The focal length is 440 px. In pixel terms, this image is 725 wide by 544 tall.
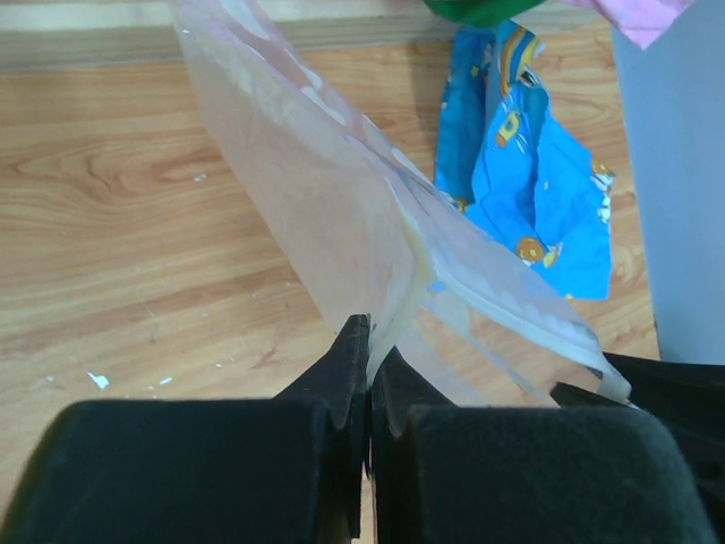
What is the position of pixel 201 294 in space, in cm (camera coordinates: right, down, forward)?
(-12.7, 1.4, 33.2)

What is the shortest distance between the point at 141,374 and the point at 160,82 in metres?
0.21

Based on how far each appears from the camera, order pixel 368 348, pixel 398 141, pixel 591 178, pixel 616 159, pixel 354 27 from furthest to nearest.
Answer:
1. pixel 616 159
2. pixel 591 178
3. pixel 398 141
4. pixel 354 27
5. pixel 368 348

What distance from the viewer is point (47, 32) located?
0.25 metres

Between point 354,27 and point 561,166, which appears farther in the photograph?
point 561,166

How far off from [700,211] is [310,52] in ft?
1.72

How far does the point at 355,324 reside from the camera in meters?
0.14

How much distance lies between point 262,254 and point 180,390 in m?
0.12

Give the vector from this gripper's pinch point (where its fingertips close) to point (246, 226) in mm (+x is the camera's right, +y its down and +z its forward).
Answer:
(-96, -58, 198)

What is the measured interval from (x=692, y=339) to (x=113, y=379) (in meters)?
0.70

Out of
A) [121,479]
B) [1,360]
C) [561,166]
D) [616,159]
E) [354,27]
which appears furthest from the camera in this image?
[616,159]

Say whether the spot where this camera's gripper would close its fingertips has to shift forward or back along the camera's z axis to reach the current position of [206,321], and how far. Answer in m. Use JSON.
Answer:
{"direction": "forward", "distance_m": 0.185}

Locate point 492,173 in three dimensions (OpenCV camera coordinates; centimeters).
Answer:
(11.5, -9.6, 41.4)

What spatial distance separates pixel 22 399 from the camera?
0.929 ft

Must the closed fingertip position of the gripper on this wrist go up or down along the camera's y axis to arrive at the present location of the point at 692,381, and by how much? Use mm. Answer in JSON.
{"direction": "down", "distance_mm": 25}

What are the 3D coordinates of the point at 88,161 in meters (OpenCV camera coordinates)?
(-0.192, -0.078, 0.299)

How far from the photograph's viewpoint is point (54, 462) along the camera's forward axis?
0.03m

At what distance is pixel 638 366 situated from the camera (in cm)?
20.3

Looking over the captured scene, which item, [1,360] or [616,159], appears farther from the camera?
[616,159]

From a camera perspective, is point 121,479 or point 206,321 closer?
point 121,479

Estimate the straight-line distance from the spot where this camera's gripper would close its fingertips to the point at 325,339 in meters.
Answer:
0.23

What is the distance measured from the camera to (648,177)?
586 mm

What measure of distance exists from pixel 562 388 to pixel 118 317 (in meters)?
0.29

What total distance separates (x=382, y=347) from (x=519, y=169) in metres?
0.36

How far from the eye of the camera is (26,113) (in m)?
0.28

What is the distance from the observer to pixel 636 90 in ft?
1.88

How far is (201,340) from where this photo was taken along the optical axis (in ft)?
1.09
